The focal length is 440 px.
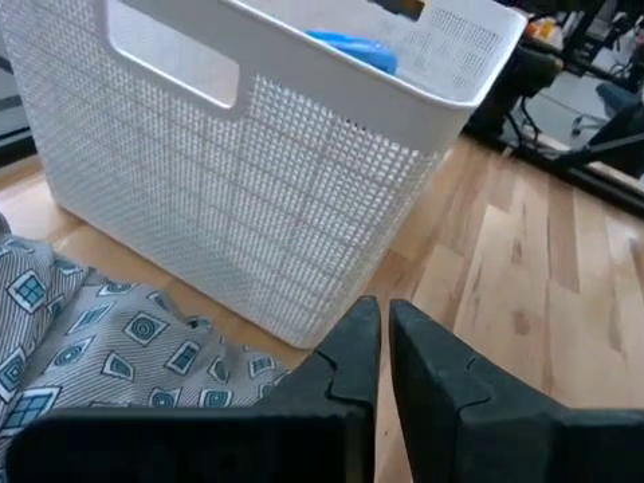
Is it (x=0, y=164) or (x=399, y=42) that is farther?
(x=399, y=42)

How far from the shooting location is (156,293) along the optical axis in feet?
0.855

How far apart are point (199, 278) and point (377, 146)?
0.623 ft

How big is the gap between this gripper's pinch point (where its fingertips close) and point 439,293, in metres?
0.330

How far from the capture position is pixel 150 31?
392 mm

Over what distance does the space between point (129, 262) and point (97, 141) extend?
0.324 feet

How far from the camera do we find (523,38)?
0.692 meters

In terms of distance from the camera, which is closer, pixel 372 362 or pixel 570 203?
pixel 372 362

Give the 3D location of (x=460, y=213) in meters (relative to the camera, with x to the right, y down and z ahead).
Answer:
(0.176, -0.035, 0.541)

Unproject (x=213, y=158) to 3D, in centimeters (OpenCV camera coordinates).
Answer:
(-6.2, -4.7, 25.4)

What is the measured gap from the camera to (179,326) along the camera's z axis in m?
0.249

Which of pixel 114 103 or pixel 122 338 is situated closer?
pixel 122 338

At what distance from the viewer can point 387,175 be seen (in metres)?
0.211

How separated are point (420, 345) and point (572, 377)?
1.273 ft

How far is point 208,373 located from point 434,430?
203 mm

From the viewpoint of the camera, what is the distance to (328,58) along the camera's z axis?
19.1cm

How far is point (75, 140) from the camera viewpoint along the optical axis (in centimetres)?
30.2

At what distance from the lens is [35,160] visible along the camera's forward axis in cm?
40.0

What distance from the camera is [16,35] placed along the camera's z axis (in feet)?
0.866

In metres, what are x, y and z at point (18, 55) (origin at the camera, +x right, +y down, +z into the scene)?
(-0.184, -0.113, 0.274)

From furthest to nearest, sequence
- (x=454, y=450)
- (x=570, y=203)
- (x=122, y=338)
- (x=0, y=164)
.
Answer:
(x=570, y=203)
(x=0, y=164)
(x=122, y=338)
(x=454, y=450)

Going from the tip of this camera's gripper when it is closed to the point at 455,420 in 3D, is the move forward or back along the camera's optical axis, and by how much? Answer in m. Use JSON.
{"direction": "back", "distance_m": 0.052}

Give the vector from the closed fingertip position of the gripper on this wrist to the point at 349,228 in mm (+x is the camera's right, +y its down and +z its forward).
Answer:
(-2, -27, 131)

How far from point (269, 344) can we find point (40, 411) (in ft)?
0.539

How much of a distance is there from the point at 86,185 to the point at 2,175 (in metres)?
0.107

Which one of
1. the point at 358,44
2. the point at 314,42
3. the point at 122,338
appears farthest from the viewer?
the point at 358,44

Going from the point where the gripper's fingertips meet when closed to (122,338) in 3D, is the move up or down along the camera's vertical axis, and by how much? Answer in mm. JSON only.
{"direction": "down", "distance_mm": 29}
